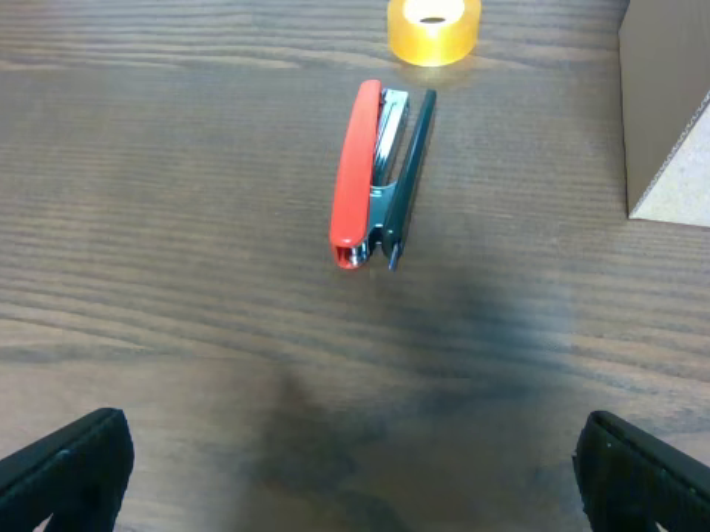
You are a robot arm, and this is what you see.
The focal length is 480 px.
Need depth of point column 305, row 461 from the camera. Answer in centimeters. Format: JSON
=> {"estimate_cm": 17}
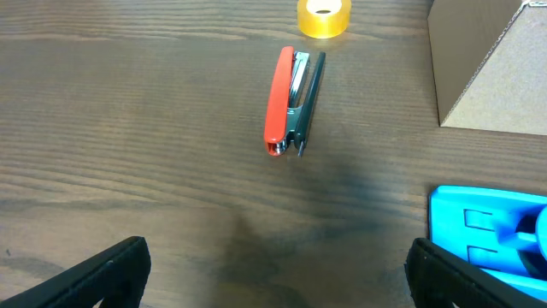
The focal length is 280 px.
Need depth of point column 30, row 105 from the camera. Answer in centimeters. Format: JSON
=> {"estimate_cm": 27}
